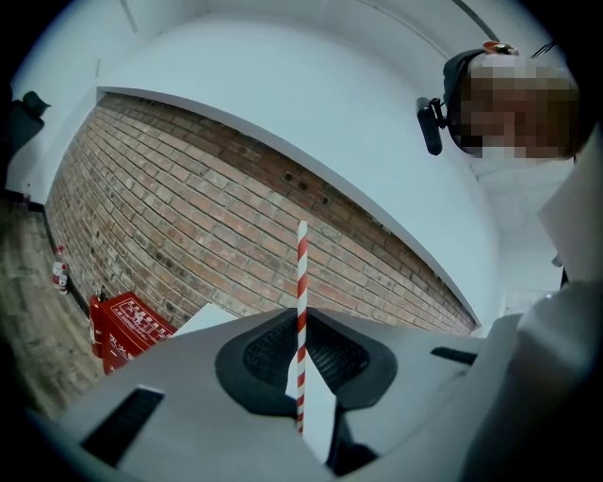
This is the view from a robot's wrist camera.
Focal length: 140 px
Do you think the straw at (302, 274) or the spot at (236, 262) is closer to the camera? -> straw at (302, 274)
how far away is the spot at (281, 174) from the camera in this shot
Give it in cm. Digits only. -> 61.0
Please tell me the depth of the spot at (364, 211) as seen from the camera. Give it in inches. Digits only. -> 27.6
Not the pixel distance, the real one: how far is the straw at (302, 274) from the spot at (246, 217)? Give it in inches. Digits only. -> 21.1
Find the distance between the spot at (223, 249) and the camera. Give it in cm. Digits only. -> 54.4
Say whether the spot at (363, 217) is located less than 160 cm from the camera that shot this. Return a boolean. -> True
